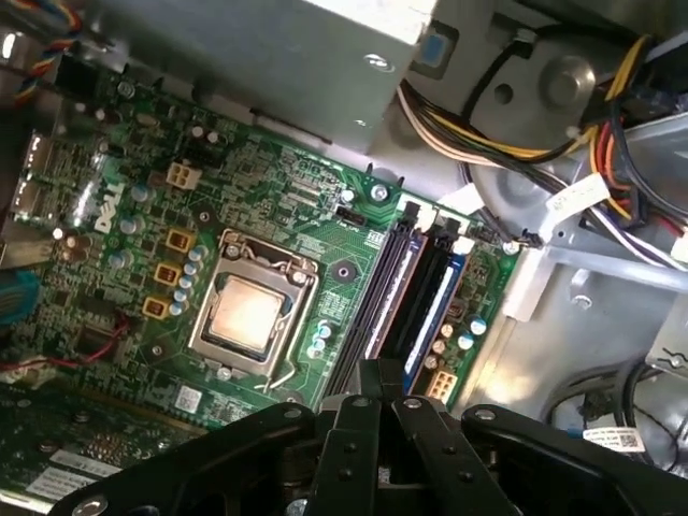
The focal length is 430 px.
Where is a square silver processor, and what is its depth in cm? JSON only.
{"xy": [261, 290], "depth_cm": 21.2}
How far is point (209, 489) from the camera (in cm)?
8.7
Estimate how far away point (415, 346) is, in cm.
20.0
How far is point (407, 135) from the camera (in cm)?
21.7
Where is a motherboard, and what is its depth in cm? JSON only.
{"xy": [220, 276], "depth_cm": 21.2}
